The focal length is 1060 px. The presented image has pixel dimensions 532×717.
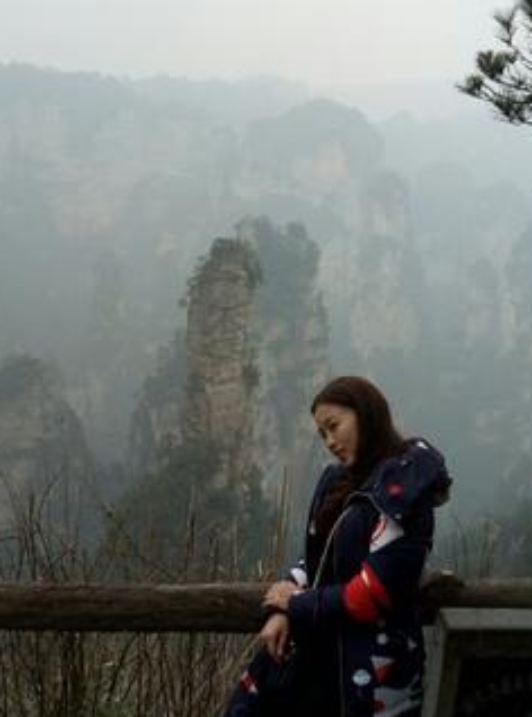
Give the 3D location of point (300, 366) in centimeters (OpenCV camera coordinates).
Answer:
(202, 46, 5992)

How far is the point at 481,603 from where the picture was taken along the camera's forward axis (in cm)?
258

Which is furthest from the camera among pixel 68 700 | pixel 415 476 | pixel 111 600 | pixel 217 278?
pixel 217 278

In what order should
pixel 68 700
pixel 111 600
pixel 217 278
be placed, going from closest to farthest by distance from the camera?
pixel 111 600, pixel 68 700, pixel 217 278

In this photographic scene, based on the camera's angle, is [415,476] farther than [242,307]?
No

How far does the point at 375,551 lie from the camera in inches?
81.8

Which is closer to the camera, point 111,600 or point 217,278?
point 111,600

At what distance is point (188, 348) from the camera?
3716 centimetres

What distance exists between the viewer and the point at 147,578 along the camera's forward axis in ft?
11.4

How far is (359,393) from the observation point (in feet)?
7.23

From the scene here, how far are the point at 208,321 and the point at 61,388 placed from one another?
26.7m

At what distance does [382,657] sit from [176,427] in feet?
143

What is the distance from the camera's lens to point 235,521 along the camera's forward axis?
3.36m

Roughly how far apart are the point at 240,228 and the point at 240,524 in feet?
182

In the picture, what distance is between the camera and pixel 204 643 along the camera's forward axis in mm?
3375

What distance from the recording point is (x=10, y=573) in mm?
3664

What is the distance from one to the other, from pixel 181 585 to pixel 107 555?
0.95 metres

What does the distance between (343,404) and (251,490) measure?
30207 millimetres

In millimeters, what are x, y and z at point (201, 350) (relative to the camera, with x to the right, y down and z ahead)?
(-2161, -260, 36666)

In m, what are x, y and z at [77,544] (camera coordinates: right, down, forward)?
(-0.58, 0.58, 3.36)

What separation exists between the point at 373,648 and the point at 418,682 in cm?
15

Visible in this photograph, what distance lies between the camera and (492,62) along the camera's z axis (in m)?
3.97

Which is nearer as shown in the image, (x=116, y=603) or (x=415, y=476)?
(x=415, y=476)
